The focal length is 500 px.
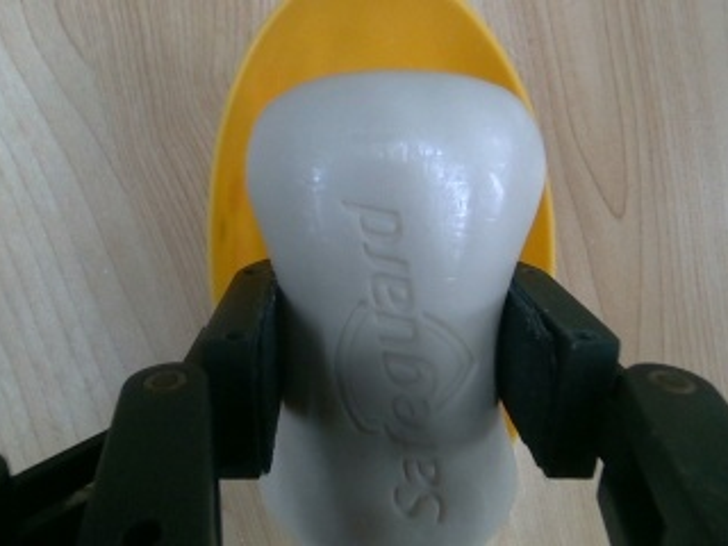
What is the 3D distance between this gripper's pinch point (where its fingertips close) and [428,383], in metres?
0.034

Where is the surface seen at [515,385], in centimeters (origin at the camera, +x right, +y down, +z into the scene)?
(2.5, 1.9, 8.3)

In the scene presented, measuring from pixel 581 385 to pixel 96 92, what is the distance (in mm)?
157

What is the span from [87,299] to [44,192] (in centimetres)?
3.6

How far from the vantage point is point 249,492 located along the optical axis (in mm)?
172

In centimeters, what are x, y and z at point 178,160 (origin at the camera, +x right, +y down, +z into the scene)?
(-5.9, -3.6, 15.5)

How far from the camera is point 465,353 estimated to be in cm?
8.2

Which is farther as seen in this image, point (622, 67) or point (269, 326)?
point (622, 67)

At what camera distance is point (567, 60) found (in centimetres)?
15.9

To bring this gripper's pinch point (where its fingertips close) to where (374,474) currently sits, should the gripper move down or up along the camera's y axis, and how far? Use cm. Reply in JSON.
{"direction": "down", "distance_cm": 2.8}

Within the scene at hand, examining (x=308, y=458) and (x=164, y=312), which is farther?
(x=164, y=312)

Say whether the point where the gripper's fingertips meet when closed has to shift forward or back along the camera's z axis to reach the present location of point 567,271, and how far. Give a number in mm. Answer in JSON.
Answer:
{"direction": "forward", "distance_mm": 56}

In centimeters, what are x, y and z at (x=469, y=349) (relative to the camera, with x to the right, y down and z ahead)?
(1.7, 1.3, 8.2)

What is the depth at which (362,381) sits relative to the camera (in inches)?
3.19

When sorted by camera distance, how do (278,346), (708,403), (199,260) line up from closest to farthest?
(708,403)
(278,346)
(199,260)

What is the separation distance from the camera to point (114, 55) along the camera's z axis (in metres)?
0.150

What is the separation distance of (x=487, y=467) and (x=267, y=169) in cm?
6.4

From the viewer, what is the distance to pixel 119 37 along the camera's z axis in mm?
150

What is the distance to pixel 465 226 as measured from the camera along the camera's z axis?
7.7cm

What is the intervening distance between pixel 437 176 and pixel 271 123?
0.092 ft

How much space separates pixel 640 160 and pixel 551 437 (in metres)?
0.127

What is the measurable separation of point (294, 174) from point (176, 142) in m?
0.095

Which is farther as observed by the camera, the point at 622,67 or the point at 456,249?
the point at 622,67

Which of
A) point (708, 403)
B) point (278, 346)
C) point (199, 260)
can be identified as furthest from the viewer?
point (199, 260)

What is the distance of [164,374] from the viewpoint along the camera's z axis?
0.069m

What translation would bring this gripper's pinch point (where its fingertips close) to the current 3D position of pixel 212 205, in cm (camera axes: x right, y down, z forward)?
(-5.0, -2.6, 3.3)

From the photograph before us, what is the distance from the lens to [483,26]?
0.150m
